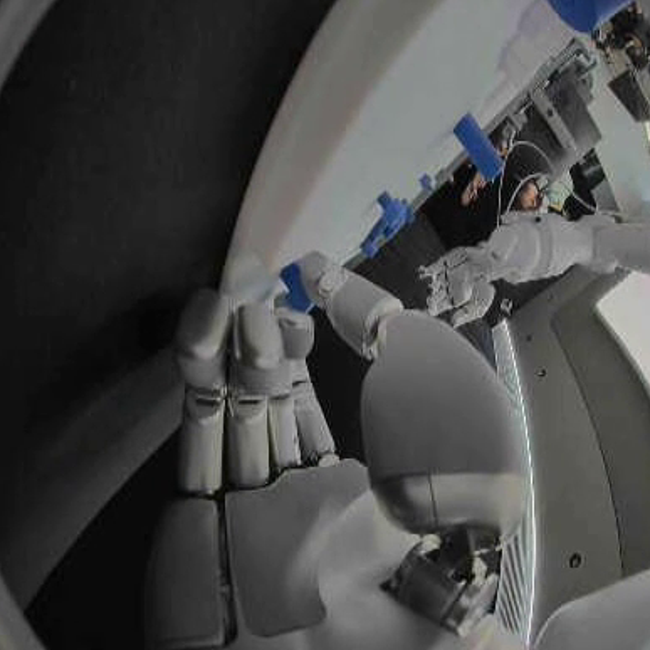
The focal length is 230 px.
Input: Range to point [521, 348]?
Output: ~89 inches.
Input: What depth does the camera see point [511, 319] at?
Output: ~98 inches.
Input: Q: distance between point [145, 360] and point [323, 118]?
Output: ~4 inches.
